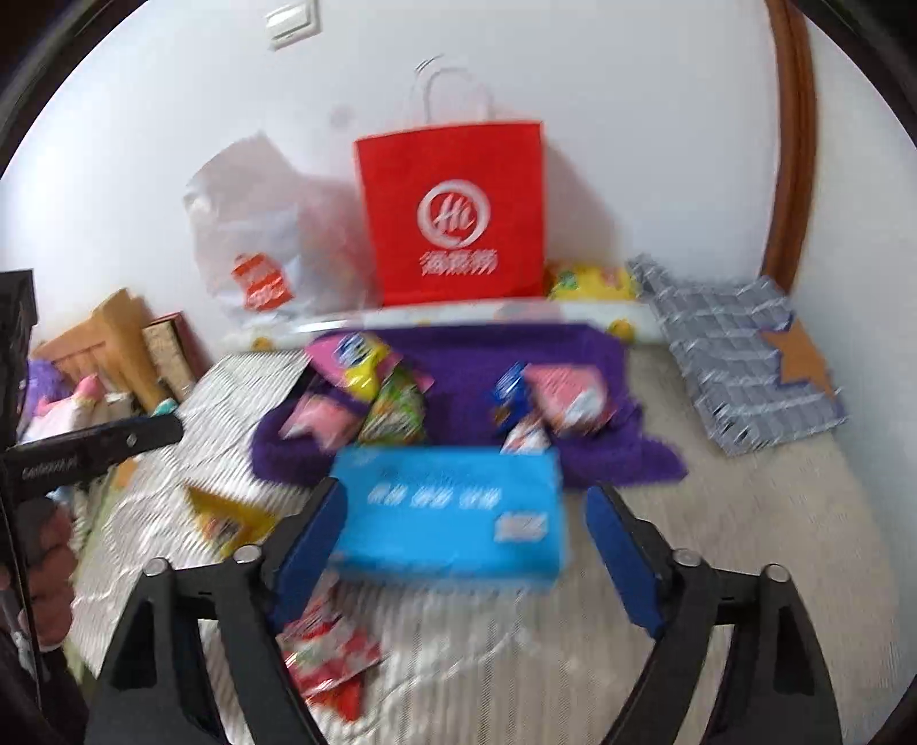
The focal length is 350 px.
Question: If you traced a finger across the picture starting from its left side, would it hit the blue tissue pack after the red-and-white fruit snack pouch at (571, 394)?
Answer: No

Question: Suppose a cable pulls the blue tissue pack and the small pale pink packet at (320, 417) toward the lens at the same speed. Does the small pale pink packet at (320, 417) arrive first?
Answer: No

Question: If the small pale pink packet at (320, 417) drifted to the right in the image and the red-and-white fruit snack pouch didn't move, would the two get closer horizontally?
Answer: Yes

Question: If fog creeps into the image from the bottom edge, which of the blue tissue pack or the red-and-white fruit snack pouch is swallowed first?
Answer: The blue tissue pack

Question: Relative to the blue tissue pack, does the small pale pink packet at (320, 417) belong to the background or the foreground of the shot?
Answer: The background

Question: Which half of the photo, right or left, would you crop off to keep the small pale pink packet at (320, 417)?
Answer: Right

